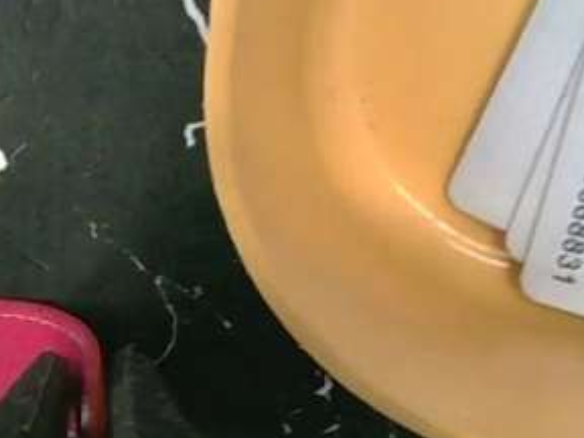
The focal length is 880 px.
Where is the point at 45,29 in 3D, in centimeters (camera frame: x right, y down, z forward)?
(-3.9, -3.0, 13.5)

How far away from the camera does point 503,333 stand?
0.122 m

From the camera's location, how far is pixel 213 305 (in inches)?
5.68

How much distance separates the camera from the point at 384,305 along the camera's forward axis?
0.367 ft

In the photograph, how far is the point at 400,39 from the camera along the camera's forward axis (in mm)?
122

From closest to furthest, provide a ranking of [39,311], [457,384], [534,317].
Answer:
1. [457,384]
2. [534,317]
3. [39,311]

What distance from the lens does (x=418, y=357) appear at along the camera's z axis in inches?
4.13

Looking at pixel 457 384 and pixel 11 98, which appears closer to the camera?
pixel 457 384

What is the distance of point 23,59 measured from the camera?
0.137m

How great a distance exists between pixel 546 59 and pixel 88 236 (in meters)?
0.074

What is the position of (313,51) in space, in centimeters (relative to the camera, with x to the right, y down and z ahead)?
(0.2, -2.2, 12.0)

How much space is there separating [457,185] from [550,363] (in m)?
0.026

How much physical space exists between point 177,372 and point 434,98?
6.3 cm

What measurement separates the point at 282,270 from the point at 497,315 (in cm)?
4.2

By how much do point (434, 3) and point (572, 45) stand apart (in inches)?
0.69

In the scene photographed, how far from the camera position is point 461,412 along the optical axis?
9.7cm

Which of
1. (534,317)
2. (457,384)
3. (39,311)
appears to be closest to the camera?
(457,384)

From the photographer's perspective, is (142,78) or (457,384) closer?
(457,384)

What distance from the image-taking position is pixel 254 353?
14.6cm

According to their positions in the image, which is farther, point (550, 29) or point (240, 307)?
point (240, 307)

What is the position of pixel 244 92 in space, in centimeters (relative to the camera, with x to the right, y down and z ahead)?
(-0.5, -1.3, 9.2)

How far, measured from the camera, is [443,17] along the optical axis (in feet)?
0.393

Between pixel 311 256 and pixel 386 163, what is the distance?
29mm
